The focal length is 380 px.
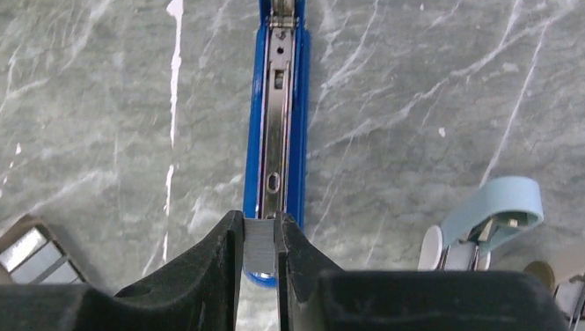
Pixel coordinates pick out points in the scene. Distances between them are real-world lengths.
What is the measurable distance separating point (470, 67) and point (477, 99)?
2.0 cm

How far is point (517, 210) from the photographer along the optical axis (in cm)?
15.6

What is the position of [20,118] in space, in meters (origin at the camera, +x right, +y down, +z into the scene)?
(-0.174, -0.030, 0.235)

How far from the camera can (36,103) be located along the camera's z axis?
0.772 ft

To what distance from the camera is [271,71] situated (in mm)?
204

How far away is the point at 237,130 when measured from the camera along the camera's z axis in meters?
0.232

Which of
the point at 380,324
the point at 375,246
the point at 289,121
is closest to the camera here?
the point at 380,324

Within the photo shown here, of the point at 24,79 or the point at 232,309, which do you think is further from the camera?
the point at 24,79

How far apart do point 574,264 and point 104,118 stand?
27.1 cm

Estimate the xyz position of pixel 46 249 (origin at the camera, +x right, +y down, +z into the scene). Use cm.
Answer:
(-15.2, 5.2, 22.5)

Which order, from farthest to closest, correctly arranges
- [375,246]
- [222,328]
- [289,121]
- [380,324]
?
[375,246] > [289,121] > [222,328] > [380,324]

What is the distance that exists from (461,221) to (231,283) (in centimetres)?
12.8

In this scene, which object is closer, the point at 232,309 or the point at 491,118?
the point at 232,309

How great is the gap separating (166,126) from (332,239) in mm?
122

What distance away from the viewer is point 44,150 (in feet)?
0.767

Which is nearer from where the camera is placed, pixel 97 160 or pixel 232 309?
pixel 232 309

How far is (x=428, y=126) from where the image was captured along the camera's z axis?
0.230 m

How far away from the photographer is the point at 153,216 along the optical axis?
0.230m

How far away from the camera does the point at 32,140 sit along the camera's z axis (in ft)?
0.768

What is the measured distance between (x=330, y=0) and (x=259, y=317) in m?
0.196

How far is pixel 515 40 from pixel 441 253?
0.134 m

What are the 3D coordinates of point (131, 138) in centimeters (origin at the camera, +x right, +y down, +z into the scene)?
(-10.0, -1.7, 23.3)

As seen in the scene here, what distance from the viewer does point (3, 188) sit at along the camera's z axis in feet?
0.764
